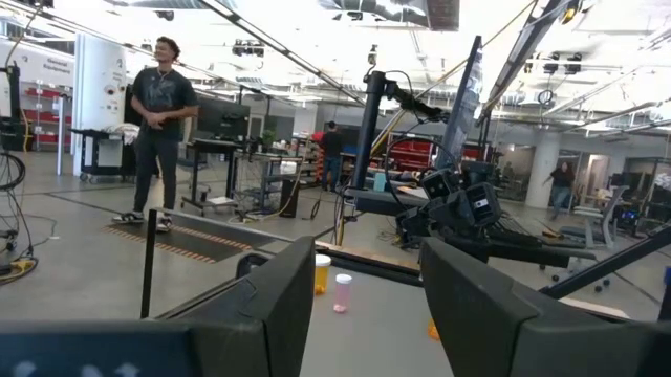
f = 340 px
From the surface at (606, 67), how far is the surface at (46, 204)? Answer in a sentence.
Answer: The Euclidean distance from the surface at (606, 67) to the surface at (46, 204) measures 654 cm.
If you measured from the camera, would the surface at (235, 133) or the surface at (36, 213) be closer? Answer in a sentence.
Answer: Of the two, the surface at (235, 133) and the surface at (36, 213), the one nearest the camera is the surface at (36, 213).
Work out which of the surface at (46, 204) and the surface at (255, 292) is closer to the camera. Answer in a sentence.
Answer: Of the surface at (46, 204) and the surface at (255, 292), nearest the camera position is the surface at (255, 292).
What's the distance from my viewpoint to the surface at (606, 67)? Answer in a sentence.
Answer: The estimated depth of the surface at (606, 67) from the camera is 418 cm.
depth of the surface at (244, 111)
Answer in a sentence.
Answer: By my estimate, the surface at (244, 111) is 441 cm from the camera.
Depth of the surface at (102, 165) from the viewer? Answer in a sentence.
Answer: The surface at (102, 165) appears at a camera distance of 425 cm.
